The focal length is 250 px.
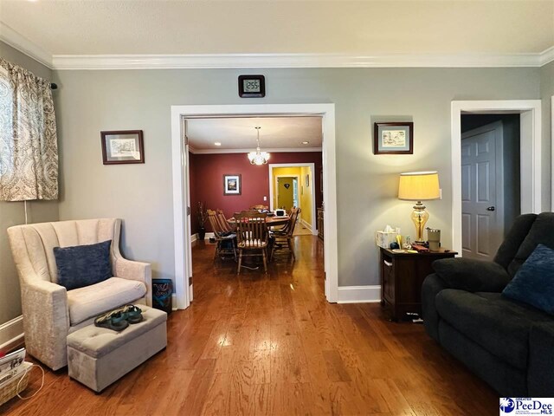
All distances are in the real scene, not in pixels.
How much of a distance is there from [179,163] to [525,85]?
3692 millimetres

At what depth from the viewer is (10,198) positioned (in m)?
2.06

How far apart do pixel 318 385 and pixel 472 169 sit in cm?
386

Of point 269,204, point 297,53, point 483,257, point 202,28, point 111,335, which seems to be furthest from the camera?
point 269,204

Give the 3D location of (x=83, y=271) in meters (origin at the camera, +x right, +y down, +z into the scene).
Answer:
(-1.57, 0.52, 2.06)

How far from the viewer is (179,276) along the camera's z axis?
2617 millimetres

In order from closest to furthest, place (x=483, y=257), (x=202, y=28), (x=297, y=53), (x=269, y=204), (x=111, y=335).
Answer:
(x=111, y=335), (x=202, y=28), (x=297, y=53), (x=483, y=257), (x=269, y=204)

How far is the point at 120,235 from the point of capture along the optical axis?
2.62 m

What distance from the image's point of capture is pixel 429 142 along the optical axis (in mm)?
2664

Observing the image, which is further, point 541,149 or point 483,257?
point 483,257

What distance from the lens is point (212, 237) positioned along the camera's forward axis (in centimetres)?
703

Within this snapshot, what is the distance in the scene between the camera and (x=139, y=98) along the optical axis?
2.60 m

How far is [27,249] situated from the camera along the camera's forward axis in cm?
189

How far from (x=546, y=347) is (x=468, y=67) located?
8.88 feet

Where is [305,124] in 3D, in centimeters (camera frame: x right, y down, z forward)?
(53, -153, 464)

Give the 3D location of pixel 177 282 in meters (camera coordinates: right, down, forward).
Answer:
(-1.03, 0.77, 2.62)

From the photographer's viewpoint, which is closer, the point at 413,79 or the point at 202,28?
the point at 202,28

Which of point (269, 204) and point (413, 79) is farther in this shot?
point (269, 204)

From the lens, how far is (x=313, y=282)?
3316mm

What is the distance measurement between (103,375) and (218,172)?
19.5 ft

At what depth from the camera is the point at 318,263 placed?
14.0 feet

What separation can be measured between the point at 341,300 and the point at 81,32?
3.43 metres

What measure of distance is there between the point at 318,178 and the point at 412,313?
529cm
